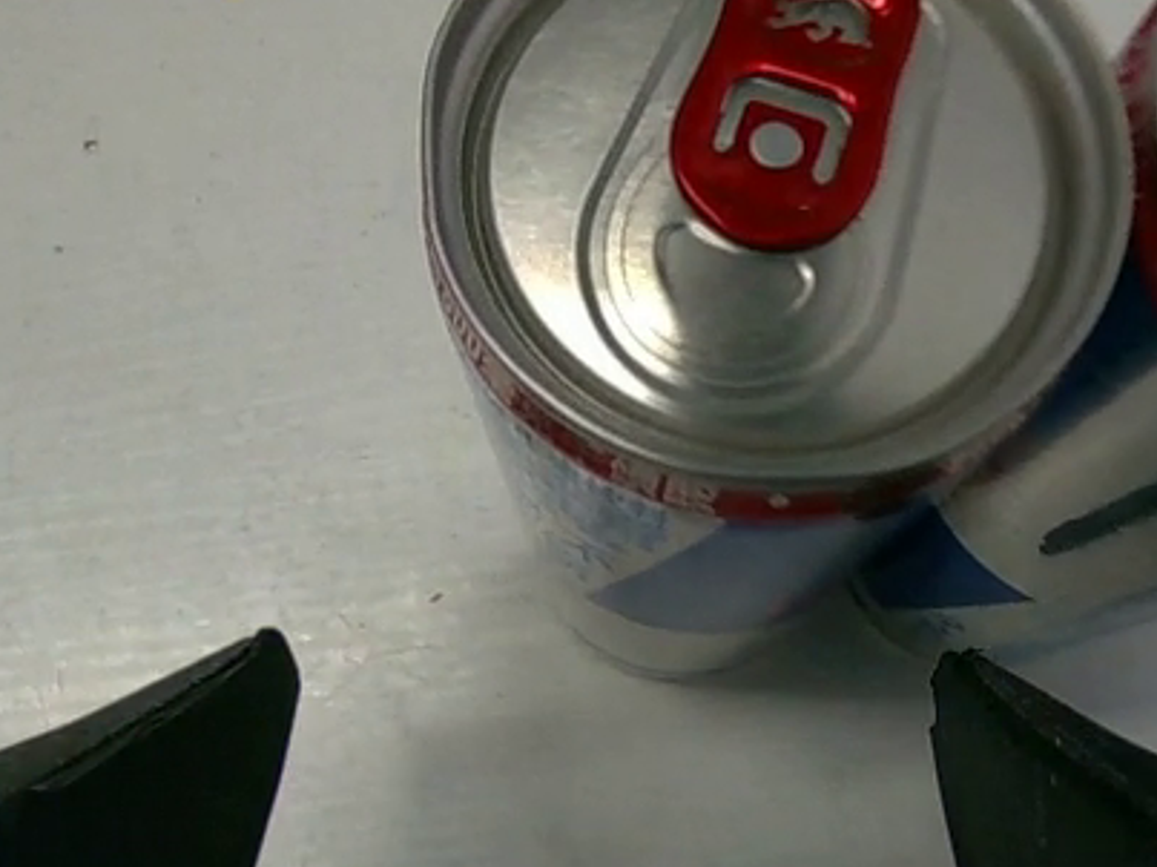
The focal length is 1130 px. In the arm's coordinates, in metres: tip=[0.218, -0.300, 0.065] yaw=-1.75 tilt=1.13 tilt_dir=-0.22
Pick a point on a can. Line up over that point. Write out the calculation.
Can: pixel (776, 165)
Where the gripper would land: (608, 671)
Error right in the image ≈ 0.009 m
Error up in the image ≈ 0.026 m
Image right, in the arm's axes = (cos(yaw), sin(yaw)) = (cos(-1.75), sin(-1.75)) = (-0.178, -0.984)
Image up, in the arm's axes = (-sin(yaw), cos(yaw)) = (0.984, -0.178)
Move = error right * image right + error up * image up = 0.009 * (-0.178, -0.984) + 0.026 * (0.984, -0.178) = (0.024, -0.013) m
Target = tip + move = (0.218, -0.300) + (0.024, -0.013) = (0.242, -0.313) m
Length of the move = sqrt(0.024^2 + (-0.013)^2) = 0.027 m
Lined up already (within 0.02 m)? 0.027 >= 0.02, so no
